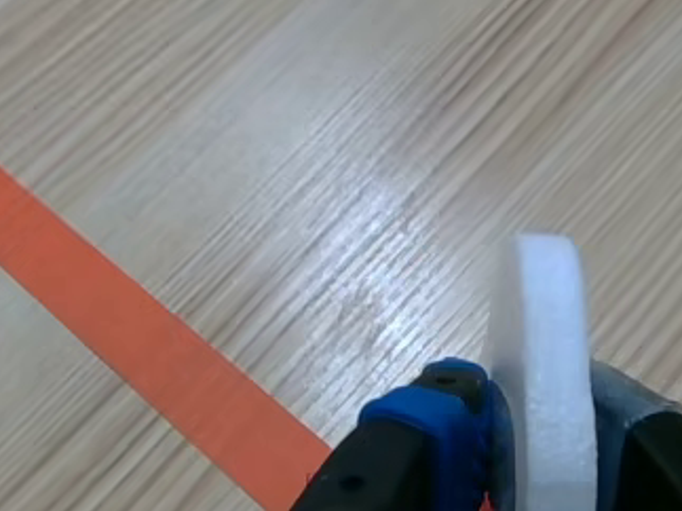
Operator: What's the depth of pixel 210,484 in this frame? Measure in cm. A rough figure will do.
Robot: 19cm.
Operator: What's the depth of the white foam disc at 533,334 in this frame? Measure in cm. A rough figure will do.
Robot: 10cm.
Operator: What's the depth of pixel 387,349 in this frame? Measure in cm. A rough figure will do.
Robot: 20cm.
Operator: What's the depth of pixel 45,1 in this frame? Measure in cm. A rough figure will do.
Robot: 29cm.
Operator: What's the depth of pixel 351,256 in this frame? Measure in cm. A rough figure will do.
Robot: 22cm.
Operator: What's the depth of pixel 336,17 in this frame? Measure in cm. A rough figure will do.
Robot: 26cm.
